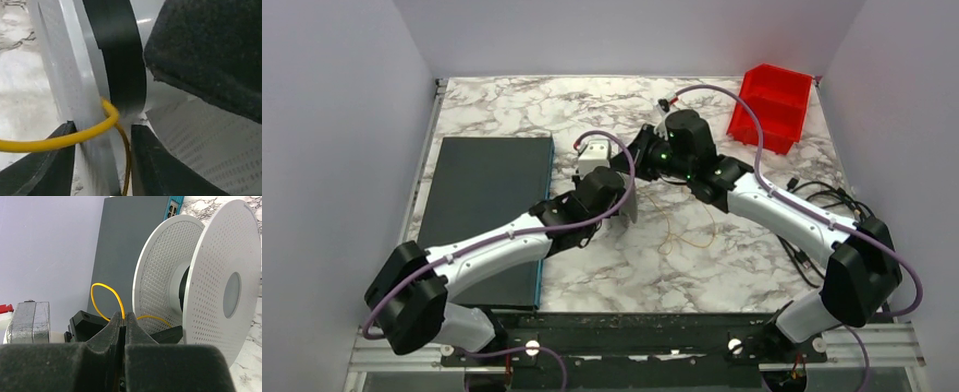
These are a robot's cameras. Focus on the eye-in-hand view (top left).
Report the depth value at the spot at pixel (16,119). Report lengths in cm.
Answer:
approximately 26.8 cm
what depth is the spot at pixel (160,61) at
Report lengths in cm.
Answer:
approximately 5.9 cm
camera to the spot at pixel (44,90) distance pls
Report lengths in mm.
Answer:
approximately 274 mm
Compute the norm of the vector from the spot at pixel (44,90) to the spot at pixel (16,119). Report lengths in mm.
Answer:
approximately 31 mm
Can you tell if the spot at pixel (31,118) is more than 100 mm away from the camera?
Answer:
yes
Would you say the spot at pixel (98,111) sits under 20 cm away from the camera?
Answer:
yes
